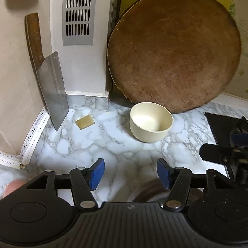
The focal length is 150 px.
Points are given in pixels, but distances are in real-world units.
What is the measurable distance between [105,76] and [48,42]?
0.603 ft

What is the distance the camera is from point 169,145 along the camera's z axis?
0.385m

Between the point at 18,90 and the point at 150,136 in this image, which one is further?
the point at 150,136

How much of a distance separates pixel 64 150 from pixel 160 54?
0.331m

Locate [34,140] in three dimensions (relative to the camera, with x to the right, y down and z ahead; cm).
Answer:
(-20.2, 3.6, 28.6)

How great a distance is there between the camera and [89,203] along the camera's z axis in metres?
0.060

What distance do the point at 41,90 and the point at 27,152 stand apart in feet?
0.457

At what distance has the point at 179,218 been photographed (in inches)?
1.88

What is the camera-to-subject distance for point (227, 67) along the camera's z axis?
330 mm

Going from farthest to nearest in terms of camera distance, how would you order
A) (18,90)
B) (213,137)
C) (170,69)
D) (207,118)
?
(207,118) > (213,137) > (170,69) > (18,90)

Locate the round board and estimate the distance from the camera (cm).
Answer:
[173,54], 31.8 cm

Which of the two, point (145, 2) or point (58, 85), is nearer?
point (145, 2)

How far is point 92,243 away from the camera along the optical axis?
3.7 centimetres

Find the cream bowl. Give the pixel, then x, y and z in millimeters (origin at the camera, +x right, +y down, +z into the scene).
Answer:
(151, 122), at (81, -5, 433)

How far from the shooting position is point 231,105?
568 mm

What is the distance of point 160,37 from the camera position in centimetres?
28.3

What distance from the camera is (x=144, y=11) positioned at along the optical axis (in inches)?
9.36

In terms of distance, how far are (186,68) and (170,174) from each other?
33.4 cm

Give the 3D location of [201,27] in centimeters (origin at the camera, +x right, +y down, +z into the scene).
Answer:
(17.8, -22.8, 25.4)
